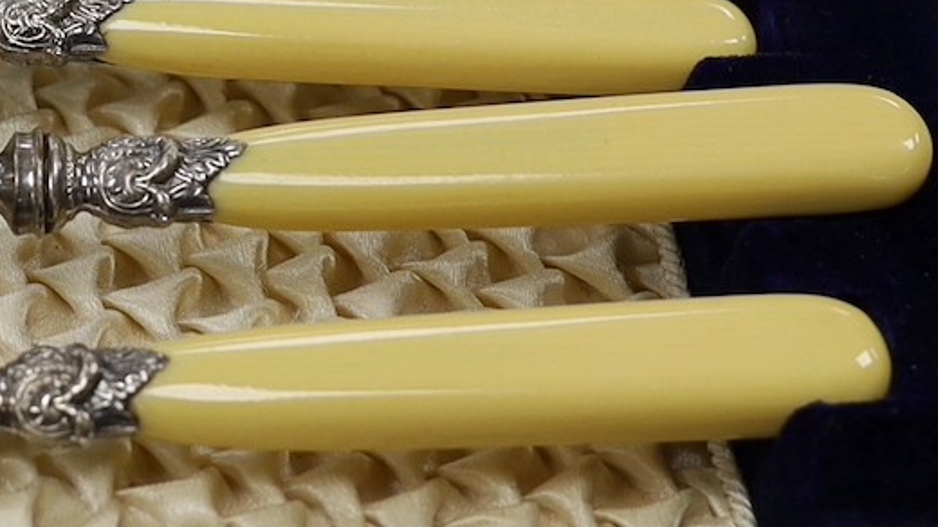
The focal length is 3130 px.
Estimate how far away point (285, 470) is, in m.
0.321
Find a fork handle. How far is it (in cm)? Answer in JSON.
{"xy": [408, 170], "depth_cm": 32.2}
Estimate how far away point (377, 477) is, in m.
0.321
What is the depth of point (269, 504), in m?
0.317
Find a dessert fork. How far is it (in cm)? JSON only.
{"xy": [94, 387], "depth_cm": 31.0}
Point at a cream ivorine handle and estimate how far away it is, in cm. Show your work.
Position in the image: (520, 379)
Endpoints: (134, 399), (890, 358)
Size in pixels = sqrt((890 - 134)**2 + (399 - 358)**2) = 757 px
Actual size ~ 7.5 cm
Distance = focal length * actual size / size in pixels = 3130 * 7.5 / 757 = 31.0 cm
